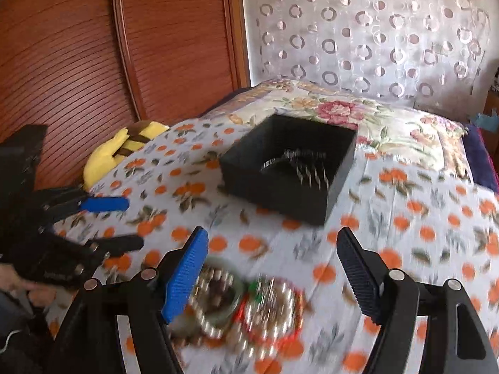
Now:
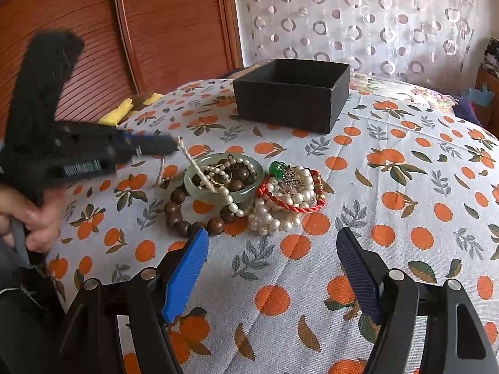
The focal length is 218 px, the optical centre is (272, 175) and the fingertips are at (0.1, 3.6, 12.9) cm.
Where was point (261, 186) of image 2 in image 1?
[238, 310]
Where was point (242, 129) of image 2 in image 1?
[229, 210]
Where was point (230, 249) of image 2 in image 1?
[209, 361]
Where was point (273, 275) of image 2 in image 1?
out of view
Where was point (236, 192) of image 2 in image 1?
[212, 314]
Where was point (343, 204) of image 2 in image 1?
[322, 328]
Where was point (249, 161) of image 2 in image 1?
[229, 272]
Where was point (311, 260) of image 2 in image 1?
out of view
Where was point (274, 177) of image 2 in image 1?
[253, 299]
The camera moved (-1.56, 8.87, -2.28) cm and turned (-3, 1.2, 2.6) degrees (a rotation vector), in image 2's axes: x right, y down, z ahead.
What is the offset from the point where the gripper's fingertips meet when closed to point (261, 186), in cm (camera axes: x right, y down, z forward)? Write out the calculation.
In image 1: (238, 310)
Lens distortion: too large to triangulate
Estimated depth ~ 17.1 cm
Right of the camera = (x - centre x) * depth / focal length = (261 - 272) * 17.1 / 218 = -0.9 cm
Down from the camera = (y - centre y) * depth / focal length = (186 - 175) * 17.1 / 218 = 0.9 cm
From the fingertips = (right, down, depth) - fingertips = (-0.9, 0.9, 17.1) - (0.1, 3.6, 12.9) = (-1.0, -2.7, 4.2) cm
Between the fingers? no
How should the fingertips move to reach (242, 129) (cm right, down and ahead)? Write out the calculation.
In image 1: (229, 210)
Lens distortion: small
Corrected for the turn = (229, 210) rotated by (3, -1.2, -2.6) degrees = (226, 201)
Disparity in y = 201 - 129 = 72 px
Pixels from centre = 201 - 175 = 26 px
Depth = (focal length * move down - pixels from centre * move ahead) / disparity = (218 * 8.87 - 26 * (-2.28)) / 72 = (1933.66 - (-59.28)) / 72 = 1992.94 / 72 = 27.7 cm
Right of the camera ~ -3.9 cm
Down from the camera ~ -6.0 cm
From the fingertips = (right, down, depth) - fingertips = (-3.9, -6.0, 27.7) - (0.1, 3.6, 12.9) = (-4.0, -9.6, 14.8) cm
Between the fingers? no
